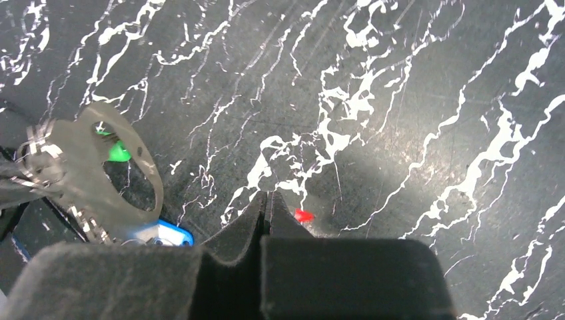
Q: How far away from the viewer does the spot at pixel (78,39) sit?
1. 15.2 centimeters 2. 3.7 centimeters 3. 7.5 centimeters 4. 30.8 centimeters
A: 4
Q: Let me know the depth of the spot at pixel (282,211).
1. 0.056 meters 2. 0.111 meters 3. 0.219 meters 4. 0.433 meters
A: 2
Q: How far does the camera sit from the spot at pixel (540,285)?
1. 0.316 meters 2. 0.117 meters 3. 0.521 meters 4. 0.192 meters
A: 4
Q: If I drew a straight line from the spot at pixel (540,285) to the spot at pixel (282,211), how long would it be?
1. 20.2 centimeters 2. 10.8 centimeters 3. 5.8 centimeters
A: 1
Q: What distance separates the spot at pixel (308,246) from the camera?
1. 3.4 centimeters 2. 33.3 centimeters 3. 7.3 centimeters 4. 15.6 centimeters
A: 1
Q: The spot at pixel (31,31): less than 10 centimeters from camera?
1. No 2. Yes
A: 1
